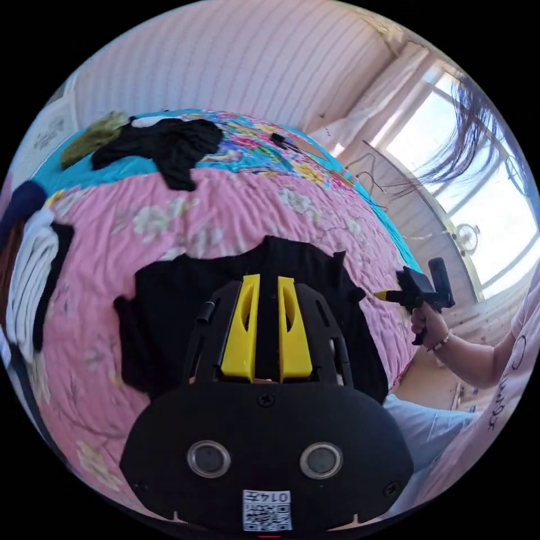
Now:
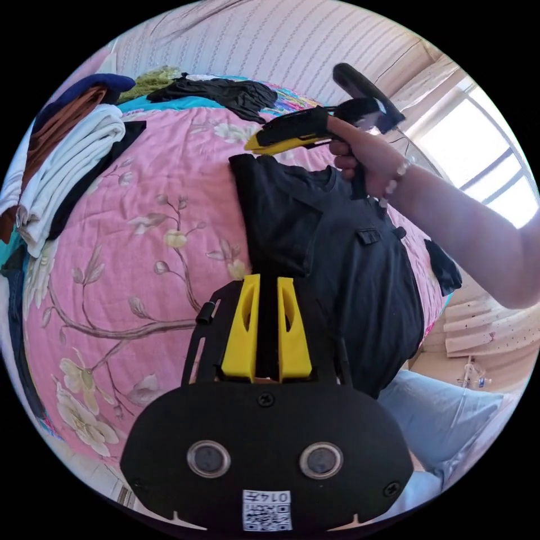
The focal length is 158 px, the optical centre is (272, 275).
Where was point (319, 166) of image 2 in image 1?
[255, 239]
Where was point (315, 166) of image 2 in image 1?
[249, 240]
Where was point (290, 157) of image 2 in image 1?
[217, 241]
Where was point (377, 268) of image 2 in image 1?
hidden
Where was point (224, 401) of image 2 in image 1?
on the gripper
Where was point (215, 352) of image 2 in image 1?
on the gripper
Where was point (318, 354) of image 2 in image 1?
on the gripper
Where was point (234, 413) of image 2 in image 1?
on the gripper
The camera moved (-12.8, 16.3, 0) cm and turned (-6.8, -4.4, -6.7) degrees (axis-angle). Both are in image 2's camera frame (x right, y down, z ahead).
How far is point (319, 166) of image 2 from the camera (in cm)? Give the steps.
Same point in image 1: (255, 239)
Lens distortion: too large to triangulate
Depth ≈ 35.6 cm
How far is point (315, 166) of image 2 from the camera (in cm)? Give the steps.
Same point in image 1: (249, 240)
Lens distortion: too large to triangulate
Depth ≈ 34.9 cm
